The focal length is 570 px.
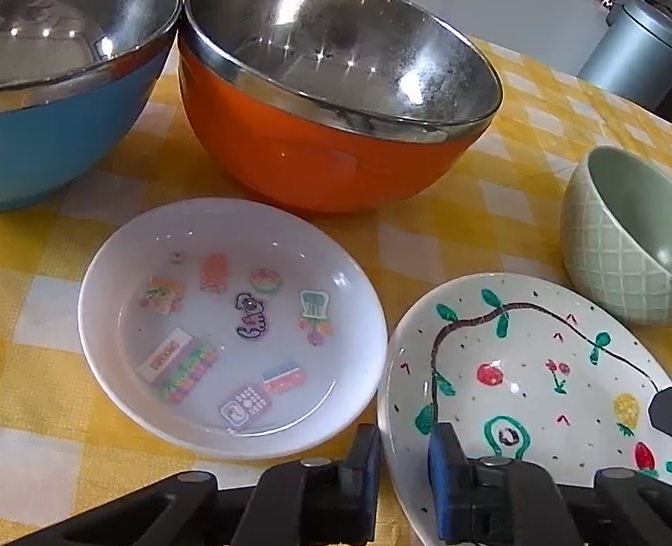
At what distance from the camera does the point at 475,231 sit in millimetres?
264

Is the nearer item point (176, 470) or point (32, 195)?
point (176, 470)

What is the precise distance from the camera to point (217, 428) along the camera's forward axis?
6.17 inches

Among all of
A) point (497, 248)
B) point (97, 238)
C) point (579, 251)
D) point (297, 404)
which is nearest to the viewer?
point (297, 404)

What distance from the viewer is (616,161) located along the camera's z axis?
26.0 cm

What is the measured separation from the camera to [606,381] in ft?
0.70

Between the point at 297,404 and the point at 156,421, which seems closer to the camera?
the point at 156,421

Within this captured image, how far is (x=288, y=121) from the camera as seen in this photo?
0.17 metres

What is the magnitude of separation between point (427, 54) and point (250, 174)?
0.343ft

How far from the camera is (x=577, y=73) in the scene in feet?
5.04

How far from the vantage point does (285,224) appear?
20.7 cm

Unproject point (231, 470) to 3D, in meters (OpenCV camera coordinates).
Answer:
(-0.031, 0.056, 0.153)

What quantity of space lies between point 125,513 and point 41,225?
0.468ft

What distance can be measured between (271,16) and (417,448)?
186mm

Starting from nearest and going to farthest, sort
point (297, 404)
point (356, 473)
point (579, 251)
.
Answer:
1. point (356, 473)
2. point (297, 404)
3. point (579, 251)

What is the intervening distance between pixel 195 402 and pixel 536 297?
0.14 metres

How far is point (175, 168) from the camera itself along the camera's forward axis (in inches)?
9.00

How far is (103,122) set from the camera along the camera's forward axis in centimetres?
16.4

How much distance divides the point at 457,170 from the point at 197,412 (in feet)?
0.65

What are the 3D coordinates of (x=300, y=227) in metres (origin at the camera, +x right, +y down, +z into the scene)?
(-0.013, -0.017, 0.207)

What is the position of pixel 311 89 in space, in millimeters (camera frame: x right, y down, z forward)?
(-12, -79, 234)

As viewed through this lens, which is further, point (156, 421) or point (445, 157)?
point (445, 157)

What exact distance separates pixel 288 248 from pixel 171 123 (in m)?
0.09
